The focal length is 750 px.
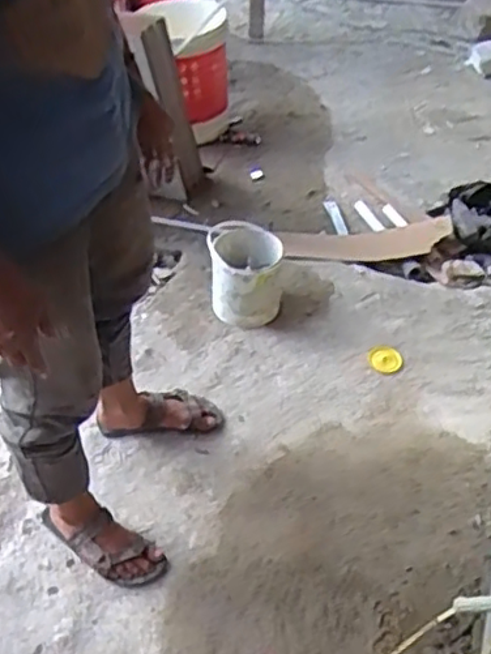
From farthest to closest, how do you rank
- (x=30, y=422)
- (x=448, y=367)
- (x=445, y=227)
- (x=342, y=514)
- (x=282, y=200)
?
(x=282, y=200) > (x=445, y=227) > (x=448, y=367) > (x=342, y=514) > (x=30, y=422)

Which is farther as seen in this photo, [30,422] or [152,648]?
[152,648]

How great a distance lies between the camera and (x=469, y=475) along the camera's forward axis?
169.6 centimetres

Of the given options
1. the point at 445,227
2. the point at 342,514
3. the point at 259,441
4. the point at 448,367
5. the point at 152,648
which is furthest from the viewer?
the point at 445,227

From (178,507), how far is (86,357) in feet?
2.073

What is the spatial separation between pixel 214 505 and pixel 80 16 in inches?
42.35

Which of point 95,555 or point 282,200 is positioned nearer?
point 95,555

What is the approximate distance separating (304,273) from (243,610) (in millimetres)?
1081

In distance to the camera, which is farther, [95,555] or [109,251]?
[95,555]

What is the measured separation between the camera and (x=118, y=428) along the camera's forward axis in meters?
1.761

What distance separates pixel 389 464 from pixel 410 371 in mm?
328

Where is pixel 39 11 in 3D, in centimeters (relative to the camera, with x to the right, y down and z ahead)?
(-21.9, -33.1, 84.8)

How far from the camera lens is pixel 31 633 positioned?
1425 millimetres

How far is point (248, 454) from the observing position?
69.19 inches

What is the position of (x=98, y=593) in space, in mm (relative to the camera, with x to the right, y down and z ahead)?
(-302, 551, 1485)

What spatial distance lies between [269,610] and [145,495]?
0.386m

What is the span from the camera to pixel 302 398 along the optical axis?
1.890 m

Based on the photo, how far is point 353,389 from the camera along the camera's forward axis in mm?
1898

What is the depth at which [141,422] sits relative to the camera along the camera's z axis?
1762mm

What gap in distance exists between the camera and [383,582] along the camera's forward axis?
1.492 meters

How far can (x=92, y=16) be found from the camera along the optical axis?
894mm

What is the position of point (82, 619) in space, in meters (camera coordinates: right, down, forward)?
(-0.329, 0.594, 1.453)

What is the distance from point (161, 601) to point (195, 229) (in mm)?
1291
